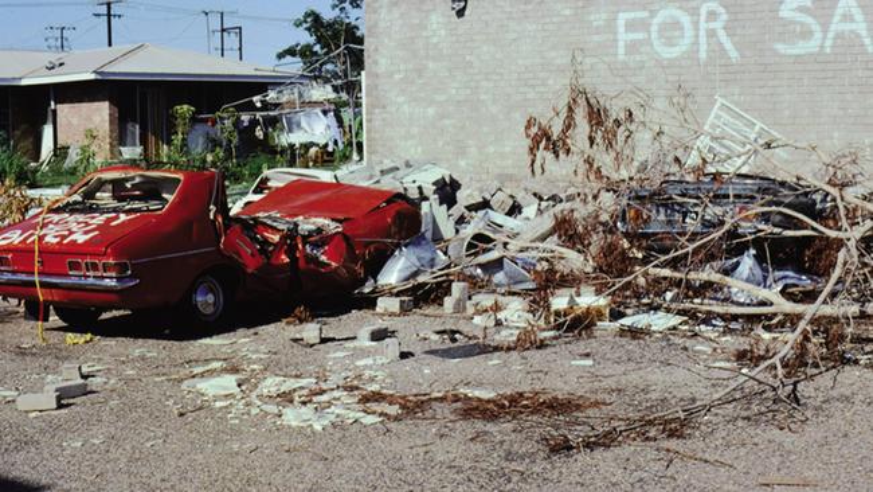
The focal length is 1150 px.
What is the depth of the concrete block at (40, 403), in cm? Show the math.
Opposite edges: (15, 403), (60, 400)
True size ~ 28.7 cm
Size in pixels = sqrt((60 - 15)**2 + (403 - 400)**2) = 45 px
Distance from the camera = focal length * true size / size in pixels = 1150 * 28.7 / 45 = 733.4 cm
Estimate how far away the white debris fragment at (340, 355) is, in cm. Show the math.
Opposite edges: (328, 357), (352, 352)
True size ~ 19.4 cm
Size in pixels = sqrt((352 - 328)**2 + (357 - 352)**2) = 25 px
Distance from the camera = focal length * true size / size in pixels = 1150 * 19.4 / 25 = 892.4 cm
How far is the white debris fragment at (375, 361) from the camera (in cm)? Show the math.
Opposite edges: (354, 363), (391, 360)
True size ~ 27.9 cm
Size in pixels = sqrt((391 - 354)**2 + (363 - 360)**2) = 37 px
Distance from the camera = focal length * true size / size in pixels = 1150 * 27.9 / 37 = 867.2 cm
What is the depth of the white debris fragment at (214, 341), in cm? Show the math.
Opposite edges: (197, 341), (235, 341)
True size ~ 32.8 cm
Size in pixels = 235 - 197 = 38 px
Distance from the camera = focal length * true size / size in pixels = 1150 * 32.8 / 38 = 992.6 cm
